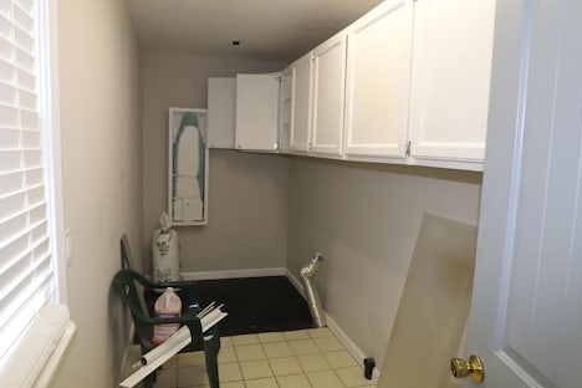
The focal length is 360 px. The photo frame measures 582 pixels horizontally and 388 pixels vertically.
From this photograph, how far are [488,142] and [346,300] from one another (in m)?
2.18

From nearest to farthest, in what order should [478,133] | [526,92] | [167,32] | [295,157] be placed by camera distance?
[526,92] < [478,133] < [167,32] < [295,157]

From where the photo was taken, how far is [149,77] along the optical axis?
12.2ft

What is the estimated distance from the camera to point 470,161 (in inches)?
47.6

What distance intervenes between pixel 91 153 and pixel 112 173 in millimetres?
540

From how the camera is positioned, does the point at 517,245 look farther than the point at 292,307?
No

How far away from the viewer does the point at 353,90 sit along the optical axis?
6.53 feet

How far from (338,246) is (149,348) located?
1682mm

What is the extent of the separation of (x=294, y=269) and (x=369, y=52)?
9.39ft

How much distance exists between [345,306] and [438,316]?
1273mm

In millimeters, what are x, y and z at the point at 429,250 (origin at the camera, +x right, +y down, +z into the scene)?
(704, 287, 1875)

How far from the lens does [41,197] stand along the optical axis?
958mm

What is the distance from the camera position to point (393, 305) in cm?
229

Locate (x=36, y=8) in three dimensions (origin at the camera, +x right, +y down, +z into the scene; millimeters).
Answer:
(-684, -500, 899)

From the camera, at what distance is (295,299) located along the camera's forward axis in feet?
12.2

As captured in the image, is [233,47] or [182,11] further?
[233,47]

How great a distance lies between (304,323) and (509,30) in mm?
2801

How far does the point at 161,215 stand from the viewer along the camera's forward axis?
3808 mm

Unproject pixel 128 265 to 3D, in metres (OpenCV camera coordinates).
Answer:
(-1.07, 0.47, 2.29)

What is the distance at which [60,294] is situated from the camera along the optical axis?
1063mm

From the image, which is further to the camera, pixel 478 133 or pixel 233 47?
pixel 233 47

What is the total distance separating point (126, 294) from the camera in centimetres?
202

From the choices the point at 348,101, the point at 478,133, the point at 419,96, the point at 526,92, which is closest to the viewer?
the point at 526,92
